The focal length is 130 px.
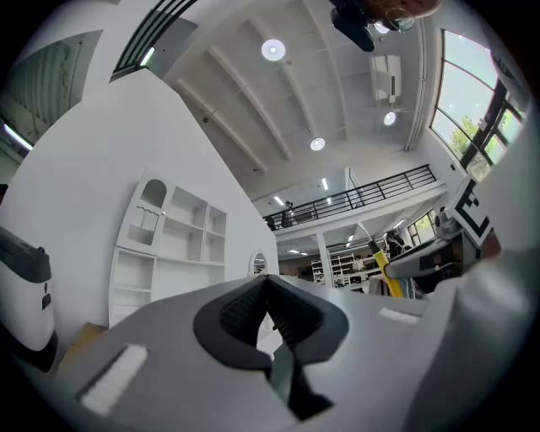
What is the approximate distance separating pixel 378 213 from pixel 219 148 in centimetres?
650.1

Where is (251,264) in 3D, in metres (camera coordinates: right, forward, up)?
(-0.245, 1.987, -0.822)

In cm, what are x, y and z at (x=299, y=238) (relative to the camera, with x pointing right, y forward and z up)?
(136.8, 500.8, -98.2)

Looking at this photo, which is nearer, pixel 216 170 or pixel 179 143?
pixel 179 143

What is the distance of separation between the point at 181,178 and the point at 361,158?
6.588m

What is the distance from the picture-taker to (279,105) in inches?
154.22

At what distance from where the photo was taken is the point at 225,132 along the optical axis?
14.927 feet

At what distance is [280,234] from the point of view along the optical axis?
16.883ft

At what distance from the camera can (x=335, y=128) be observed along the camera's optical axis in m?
4.588

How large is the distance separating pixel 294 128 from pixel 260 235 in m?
4.779

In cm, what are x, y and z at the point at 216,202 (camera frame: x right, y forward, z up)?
(-69.8, 172.3, 15.8)

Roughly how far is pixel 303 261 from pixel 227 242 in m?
6.360

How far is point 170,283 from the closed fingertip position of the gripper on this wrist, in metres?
1.315

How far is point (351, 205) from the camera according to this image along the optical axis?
13.983ft

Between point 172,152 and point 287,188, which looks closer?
point 172,152

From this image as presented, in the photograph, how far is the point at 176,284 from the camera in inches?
37.58

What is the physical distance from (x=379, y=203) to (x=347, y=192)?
1285 millimetres

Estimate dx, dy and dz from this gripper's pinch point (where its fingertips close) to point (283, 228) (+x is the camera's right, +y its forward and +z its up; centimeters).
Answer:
(71.3, 499.2, -51.9)

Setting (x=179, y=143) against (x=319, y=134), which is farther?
(x=319, y=134)

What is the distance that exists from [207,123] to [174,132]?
143.51 inches

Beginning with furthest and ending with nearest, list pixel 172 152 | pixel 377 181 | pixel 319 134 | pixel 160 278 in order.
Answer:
pixel 319 134, pixel 377 181, pixel 172 152, pixel 160 278

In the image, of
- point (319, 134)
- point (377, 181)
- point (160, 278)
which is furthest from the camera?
point (319, 134)

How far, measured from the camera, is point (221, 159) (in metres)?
2.086

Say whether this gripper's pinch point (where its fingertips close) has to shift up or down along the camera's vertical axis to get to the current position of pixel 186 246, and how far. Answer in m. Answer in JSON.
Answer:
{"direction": "down", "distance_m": 0.282}

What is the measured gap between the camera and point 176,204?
1.183 m

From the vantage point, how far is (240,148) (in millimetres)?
5268

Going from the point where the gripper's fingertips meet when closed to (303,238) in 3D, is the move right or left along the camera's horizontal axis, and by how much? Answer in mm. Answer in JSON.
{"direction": "right", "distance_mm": 1556}
